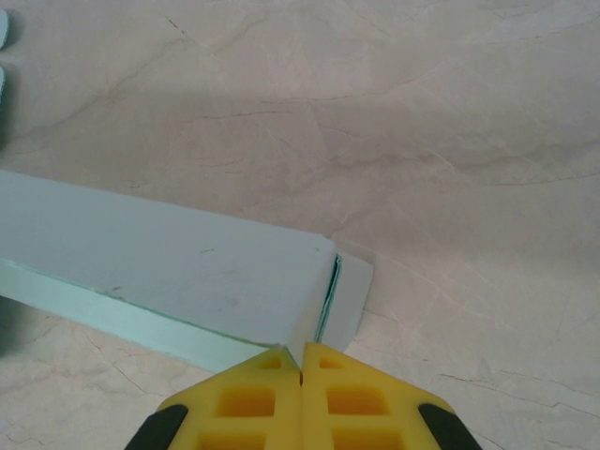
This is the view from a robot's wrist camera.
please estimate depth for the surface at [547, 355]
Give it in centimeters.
16.9 cm
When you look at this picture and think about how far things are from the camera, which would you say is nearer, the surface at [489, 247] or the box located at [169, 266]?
the box located at [169, 266]
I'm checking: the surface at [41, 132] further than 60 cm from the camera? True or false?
false
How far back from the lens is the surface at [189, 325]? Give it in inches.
3.6 in
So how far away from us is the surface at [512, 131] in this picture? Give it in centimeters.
18.4 cm
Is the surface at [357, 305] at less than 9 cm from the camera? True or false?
false
